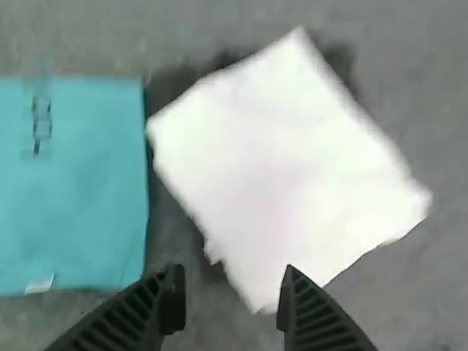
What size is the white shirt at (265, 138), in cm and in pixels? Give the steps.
Physical size ~ 15.4 cm
Opposite edges: (222, 69), (346, 268)
Apparent size = sqrt((346 - 222)**2 + (268 - 69)**2) = 234 px
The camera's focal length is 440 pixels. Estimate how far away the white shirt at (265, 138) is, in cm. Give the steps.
Depth = focal length * physical size / apparent size = 440 * 15.4 / 234 = 29.0 cm
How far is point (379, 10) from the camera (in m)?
0.37
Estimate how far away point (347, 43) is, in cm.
35.4
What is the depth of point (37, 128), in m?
0.29
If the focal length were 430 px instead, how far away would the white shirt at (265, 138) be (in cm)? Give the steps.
Depth = focal length * physical size / apparent size = 430 * 15.4 / 234 = 28.3 cm
